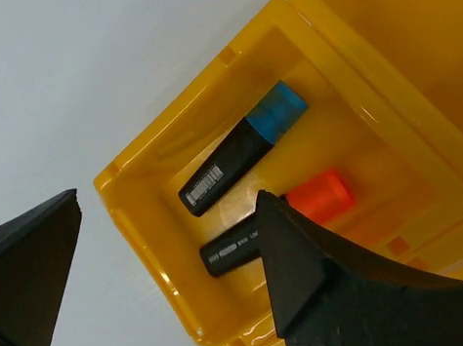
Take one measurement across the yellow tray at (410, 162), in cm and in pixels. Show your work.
Real size: about 12.8 cm
Edge pixels: (258, 13), (427, 268)
Apparent size = sqrt((427 - 258)^2 + (268 - 13)^2) = 306 px
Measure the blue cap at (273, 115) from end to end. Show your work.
Real size: about 3.2 cm
Edge pixels: (258, 132), (294, 93)
Apparent size = sqrt((294 - 258)^2 + (132 - 93)^2) = 53 px
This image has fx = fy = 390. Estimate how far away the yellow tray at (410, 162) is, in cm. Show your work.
Distance = focal length * real size / apparent size = 390 * 12.8 / 306 = 16.3 cm
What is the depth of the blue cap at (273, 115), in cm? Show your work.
Distance = focal length * real size / apparent size = 390 * 3.2 / 53 = 23.5 cm
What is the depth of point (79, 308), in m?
0.33
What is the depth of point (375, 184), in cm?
22.2
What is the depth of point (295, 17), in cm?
16.7
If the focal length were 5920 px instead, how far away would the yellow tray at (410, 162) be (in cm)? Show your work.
Distance = focal length * real size / apparent size = 5920 * 12.8 / 306 = 247.6 cm
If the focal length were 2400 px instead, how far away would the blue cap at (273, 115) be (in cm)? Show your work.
Distance = focal length * real size / apparent size = 2400 * 3.2 / 53 = 144.9 cm
